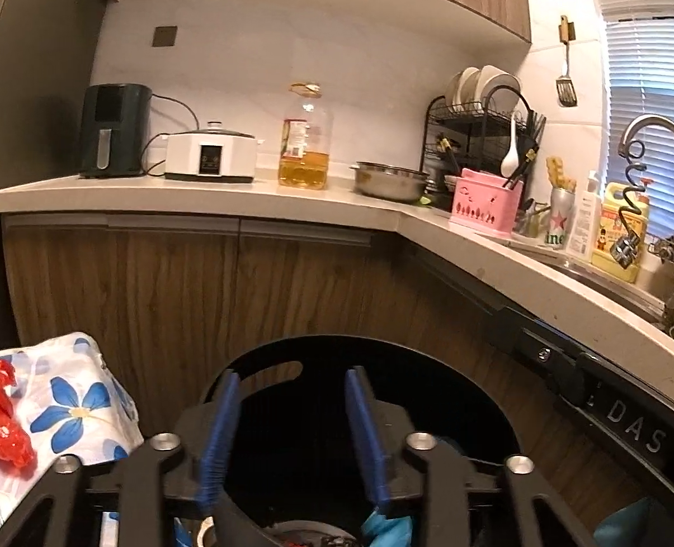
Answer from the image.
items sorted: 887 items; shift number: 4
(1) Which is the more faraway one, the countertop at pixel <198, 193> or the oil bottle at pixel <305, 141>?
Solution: The oil bottle
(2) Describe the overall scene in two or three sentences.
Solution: This is a kitchen corner with a pale countertop above wood-grain cabinets, holding small appliances, a bottle, a pot and a dish rack near a sink. In front of the cabinets is a large black bin, with a blue-and-white flowered covering and something red to the left. A dark gripper with two blue-lined fingers reaches in from the bottom.
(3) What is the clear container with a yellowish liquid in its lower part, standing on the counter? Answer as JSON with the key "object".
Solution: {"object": "bottle"}
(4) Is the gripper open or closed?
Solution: It is open.
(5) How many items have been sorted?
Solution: 887 items have been sorted.
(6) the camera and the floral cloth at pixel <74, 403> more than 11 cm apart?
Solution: Yes
